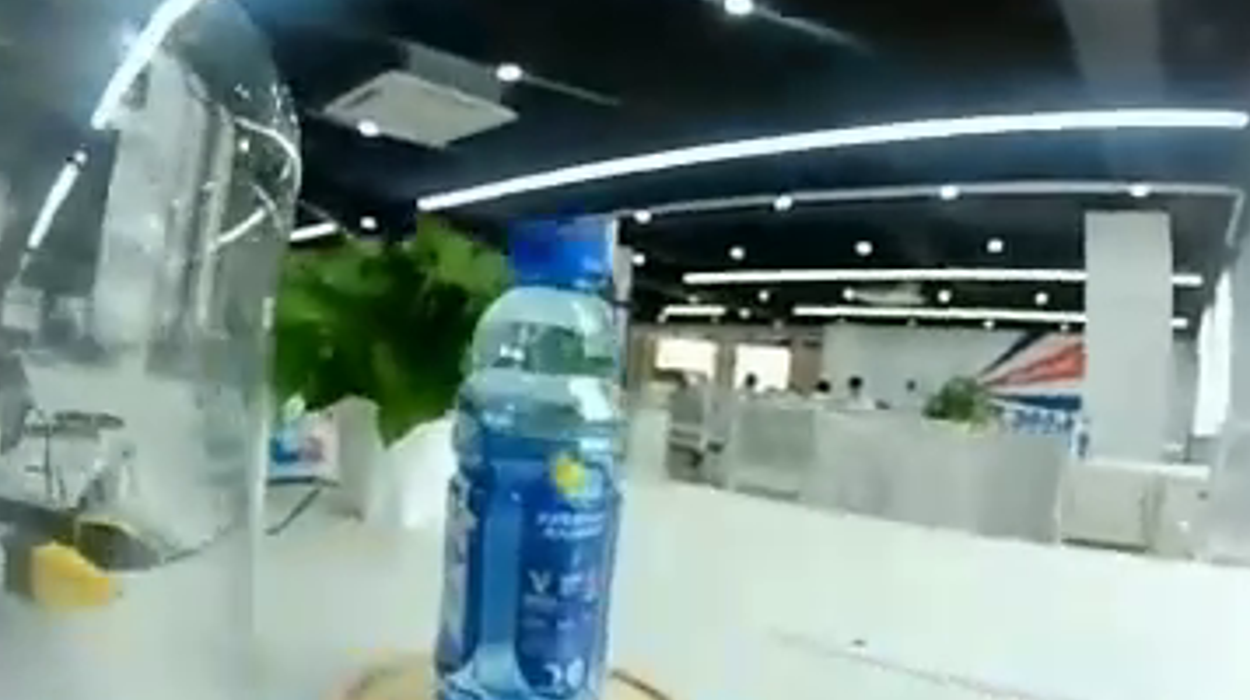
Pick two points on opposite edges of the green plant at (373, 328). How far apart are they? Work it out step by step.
Real span ≈ 17.8 cm
Opposite edges: (345, 397), (416, 225)
Apparent span = √((416 - 345)² + (397 - 225)²) = 186 px
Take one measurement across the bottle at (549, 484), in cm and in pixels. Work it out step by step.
Real span ≈ 6.1 cm
Opposite edges: (458, 476), (618, 490)
Apparent span = √((618 - 458)² + (490 - 476)²) = 161 px
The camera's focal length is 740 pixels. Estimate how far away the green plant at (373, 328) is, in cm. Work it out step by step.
Depth = focal length × real span / apparent span = 740 × 17.8 / 186 = 70.8 cm
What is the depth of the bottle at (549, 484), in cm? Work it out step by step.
Depth = focal length × real span / apparent span = 740 × 6.1 / 161 = 28.0 cm
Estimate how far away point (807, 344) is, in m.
4.981
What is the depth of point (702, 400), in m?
4.909
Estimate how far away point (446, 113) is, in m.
4.080
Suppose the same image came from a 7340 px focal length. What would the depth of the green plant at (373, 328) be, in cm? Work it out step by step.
Depth = focal length × real span / apparent span = 7340 × 17.8 / 186 = 702.4 cm
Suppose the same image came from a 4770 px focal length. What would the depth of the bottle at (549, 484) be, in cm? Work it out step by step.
Depth = focal length × real span / apparent span = 4770 × 6.1 / 161 = 180.7 cm
